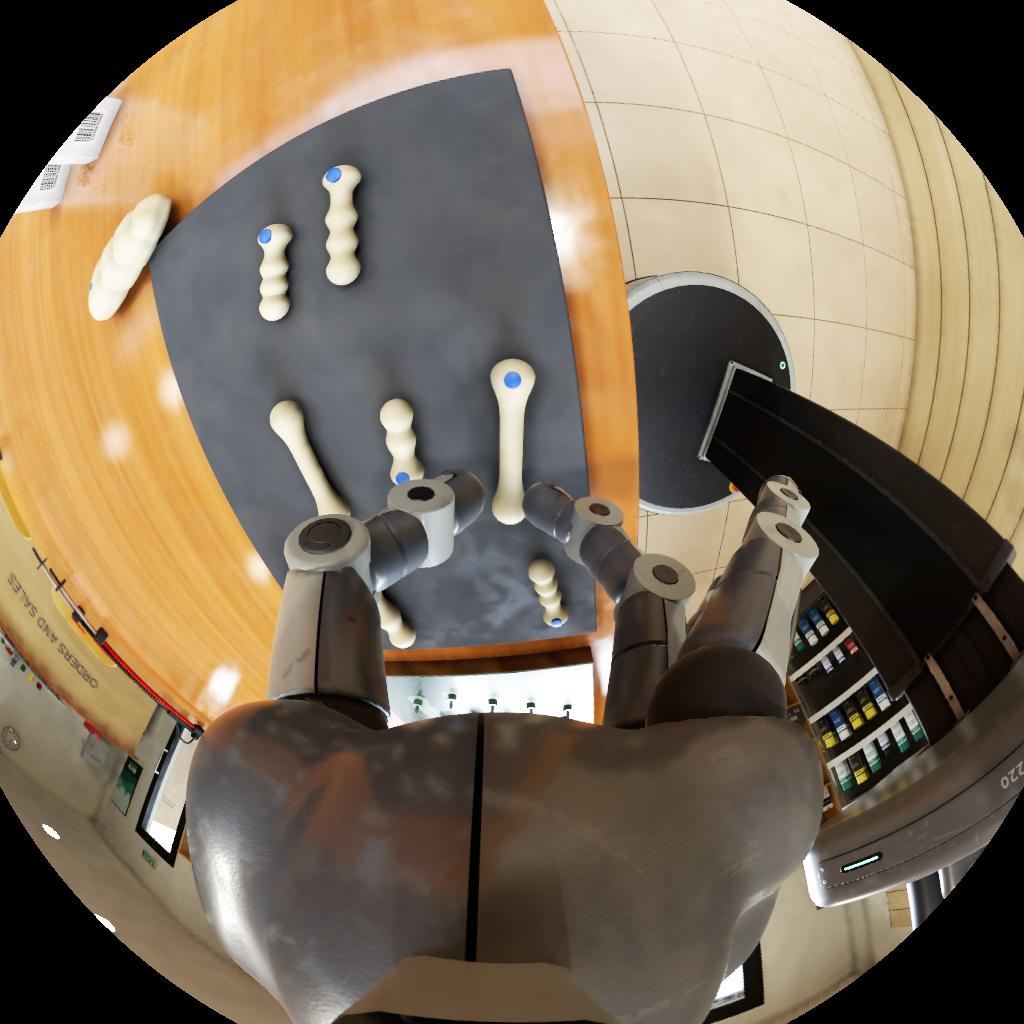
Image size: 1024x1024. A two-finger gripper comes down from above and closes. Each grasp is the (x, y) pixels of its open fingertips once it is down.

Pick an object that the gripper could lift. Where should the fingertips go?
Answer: [[521, 593], [573, 582]]

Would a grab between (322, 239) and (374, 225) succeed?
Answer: Yes

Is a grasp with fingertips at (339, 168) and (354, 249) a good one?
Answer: No

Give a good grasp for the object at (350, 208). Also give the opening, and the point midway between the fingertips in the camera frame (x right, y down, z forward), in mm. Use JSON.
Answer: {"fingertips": [[316, 234], [380, 218]], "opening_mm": 37, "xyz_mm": [-83, -143, 120]}

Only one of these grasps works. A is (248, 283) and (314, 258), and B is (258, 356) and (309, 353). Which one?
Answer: A

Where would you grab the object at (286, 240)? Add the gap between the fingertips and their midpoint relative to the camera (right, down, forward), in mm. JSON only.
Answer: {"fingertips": [[257, 277], [305, 266]], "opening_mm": 35, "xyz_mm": [-126, -130, 128]}

